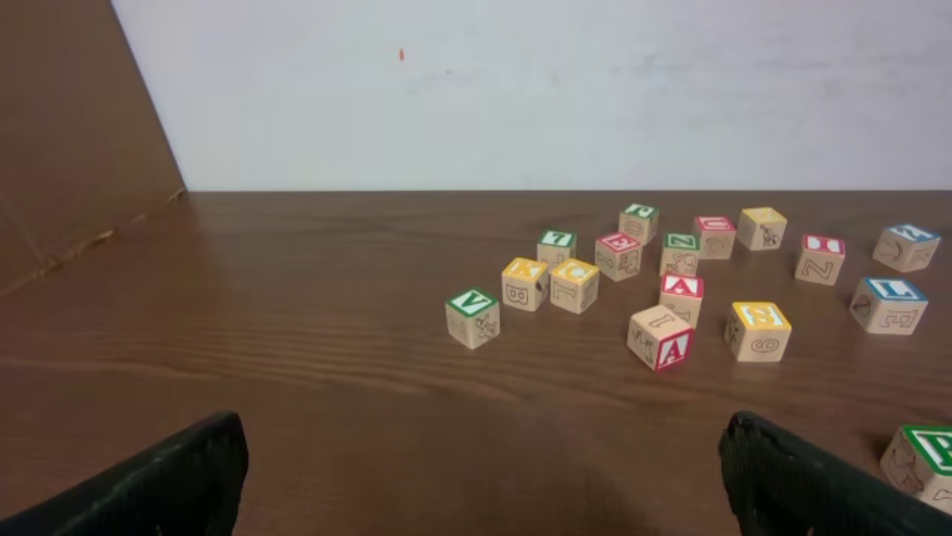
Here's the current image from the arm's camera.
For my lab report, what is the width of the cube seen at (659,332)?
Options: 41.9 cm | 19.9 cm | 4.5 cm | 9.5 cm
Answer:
4.5 cm
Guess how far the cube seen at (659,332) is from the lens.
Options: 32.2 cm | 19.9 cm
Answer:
32.2 cm
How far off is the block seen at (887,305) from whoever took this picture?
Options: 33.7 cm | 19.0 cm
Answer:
33.7 cm
